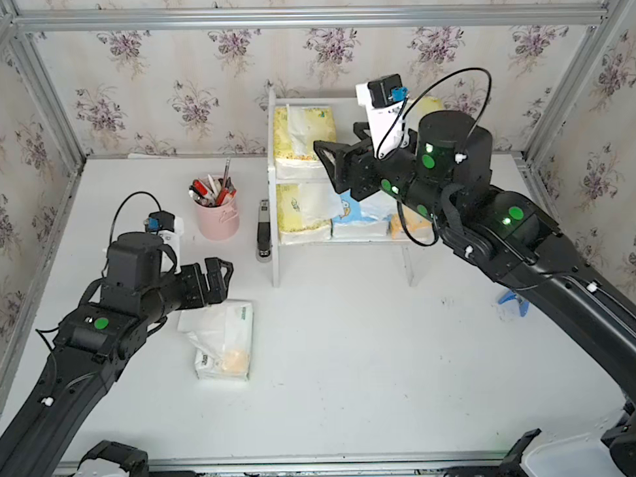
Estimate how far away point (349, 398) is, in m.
0.843
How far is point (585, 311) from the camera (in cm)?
43.3
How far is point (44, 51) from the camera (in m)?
1.020
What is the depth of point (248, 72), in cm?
108.7
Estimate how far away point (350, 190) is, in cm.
58.6
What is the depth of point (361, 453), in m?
0.799
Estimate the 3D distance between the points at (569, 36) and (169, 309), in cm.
98.3
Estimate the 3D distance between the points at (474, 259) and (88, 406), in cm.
42.5
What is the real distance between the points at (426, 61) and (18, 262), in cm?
98.9
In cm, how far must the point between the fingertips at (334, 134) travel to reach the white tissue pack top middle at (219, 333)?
44.0
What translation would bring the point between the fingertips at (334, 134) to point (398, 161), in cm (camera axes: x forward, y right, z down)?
-9.8, 6.5, 4.4
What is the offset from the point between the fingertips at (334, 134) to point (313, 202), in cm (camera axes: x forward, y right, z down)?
22.0, -1.8, 9.4
